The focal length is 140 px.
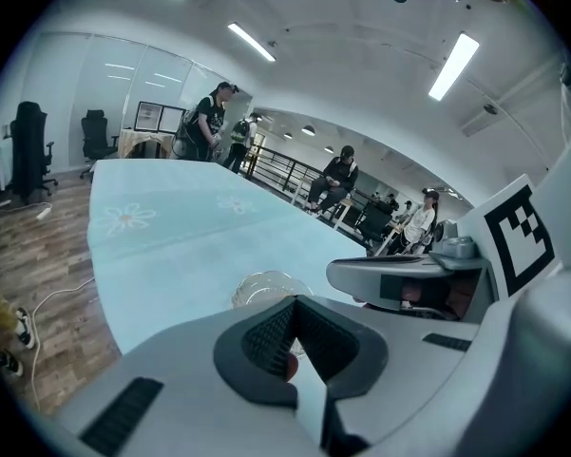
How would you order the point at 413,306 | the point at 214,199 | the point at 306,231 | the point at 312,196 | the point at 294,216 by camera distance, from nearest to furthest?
the point at 413,306 < the point at 214,199 < the point at 306,231 < the point at 294,216 < the point at 312,196

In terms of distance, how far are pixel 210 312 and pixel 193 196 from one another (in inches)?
16.51

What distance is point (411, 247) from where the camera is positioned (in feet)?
5.823

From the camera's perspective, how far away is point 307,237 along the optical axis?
53.2 cm

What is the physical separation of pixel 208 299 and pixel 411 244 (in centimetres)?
254.6

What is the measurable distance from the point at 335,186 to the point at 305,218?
1.666 m

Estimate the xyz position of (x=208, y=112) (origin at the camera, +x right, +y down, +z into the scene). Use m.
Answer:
(-0.857, -1.275, 1.230)

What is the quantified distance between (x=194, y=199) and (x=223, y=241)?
23.5cm

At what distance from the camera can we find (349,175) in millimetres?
2093

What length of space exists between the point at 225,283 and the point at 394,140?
3.546m

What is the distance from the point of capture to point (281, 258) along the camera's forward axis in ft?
1.214

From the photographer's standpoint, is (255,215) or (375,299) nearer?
(375,299)

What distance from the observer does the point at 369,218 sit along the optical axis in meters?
2.595

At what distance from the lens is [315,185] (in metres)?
2.130

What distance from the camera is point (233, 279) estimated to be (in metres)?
0.259

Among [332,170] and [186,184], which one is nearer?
[186,184]

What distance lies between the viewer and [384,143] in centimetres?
231.1

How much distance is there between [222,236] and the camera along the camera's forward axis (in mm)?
353

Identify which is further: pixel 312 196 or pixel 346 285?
pixel 312 196

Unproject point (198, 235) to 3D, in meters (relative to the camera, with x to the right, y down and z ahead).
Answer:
(-0.210, 0.016, 0.317)

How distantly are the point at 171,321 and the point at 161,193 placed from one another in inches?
16.73

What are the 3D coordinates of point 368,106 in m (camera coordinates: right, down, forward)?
(1.687, -2.538, 2.188)

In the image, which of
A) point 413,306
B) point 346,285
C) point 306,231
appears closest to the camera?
point 413,306
